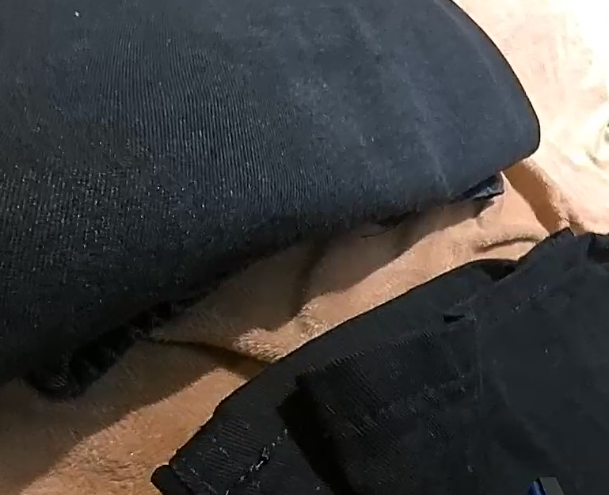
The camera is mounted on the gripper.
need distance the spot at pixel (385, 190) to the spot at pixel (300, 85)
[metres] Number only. 0.038
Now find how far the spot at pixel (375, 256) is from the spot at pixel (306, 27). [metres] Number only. 0.085
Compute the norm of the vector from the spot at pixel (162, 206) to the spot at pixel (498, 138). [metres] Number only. 0.166
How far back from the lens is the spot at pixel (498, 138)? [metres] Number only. 0.202
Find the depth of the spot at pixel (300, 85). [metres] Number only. 0.131
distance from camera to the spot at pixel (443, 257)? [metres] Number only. 0.188
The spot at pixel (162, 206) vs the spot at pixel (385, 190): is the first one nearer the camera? yes
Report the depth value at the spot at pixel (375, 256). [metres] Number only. 0.167
